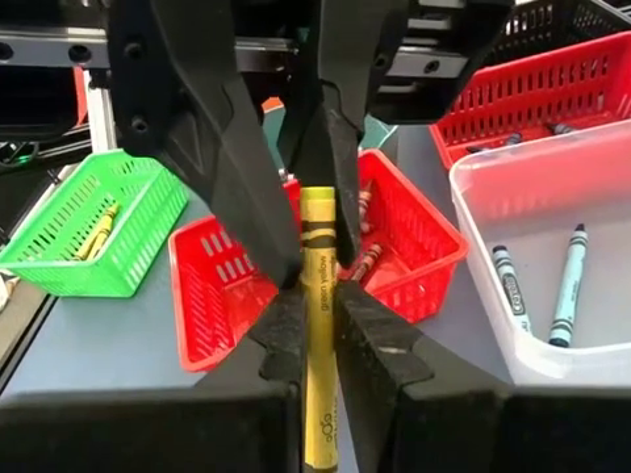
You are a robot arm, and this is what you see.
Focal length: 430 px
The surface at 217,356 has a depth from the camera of 0.206 m.
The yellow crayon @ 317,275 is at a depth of 0.101 m.
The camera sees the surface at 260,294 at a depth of 0.300 m.
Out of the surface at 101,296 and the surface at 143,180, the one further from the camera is the surface at 143,180.
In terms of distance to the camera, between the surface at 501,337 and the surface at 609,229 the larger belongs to the surface at 609,229.
